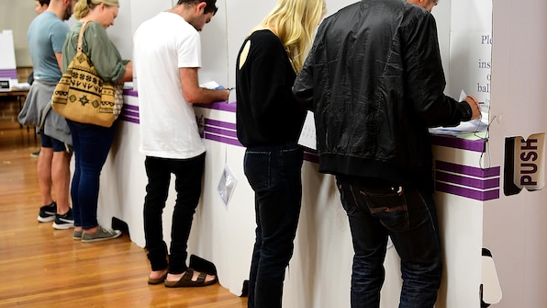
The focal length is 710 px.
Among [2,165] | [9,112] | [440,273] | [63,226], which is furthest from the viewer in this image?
[9,112]

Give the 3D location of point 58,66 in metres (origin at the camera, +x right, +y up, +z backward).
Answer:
(-1.43, 0.58, -4.77)

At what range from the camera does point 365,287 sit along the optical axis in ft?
7.64

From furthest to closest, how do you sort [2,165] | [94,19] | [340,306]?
[2,165] > [94,19] > [340,306]

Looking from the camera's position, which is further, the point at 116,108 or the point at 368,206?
the point at 116,108

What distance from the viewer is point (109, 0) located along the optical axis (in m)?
4.05

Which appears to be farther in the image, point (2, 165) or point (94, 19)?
point (2, 165)

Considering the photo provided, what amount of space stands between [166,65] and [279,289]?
4.04 ft

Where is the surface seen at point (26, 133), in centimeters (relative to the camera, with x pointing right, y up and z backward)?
(-321, 26, -935)

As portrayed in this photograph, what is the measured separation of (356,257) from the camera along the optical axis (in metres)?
2.37

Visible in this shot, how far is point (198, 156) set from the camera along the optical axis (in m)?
3.45

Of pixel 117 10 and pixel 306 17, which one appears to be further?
pixel 117 10

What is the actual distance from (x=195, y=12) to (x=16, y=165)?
4529 mm

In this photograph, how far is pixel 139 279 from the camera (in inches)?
146

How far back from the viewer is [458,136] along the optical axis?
2.15 m

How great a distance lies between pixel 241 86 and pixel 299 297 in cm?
95

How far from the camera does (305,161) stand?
2858 mm

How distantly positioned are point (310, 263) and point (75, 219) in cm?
215

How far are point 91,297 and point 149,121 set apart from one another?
0.89 m

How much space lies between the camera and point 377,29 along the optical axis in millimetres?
2081

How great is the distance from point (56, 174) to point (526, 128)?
3.31 meters

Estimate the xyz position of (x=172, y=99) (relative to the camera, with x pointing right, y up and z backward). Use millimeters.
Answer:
(-479, 256, -3374)

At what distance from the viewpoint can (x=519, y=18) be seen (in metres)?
2.12
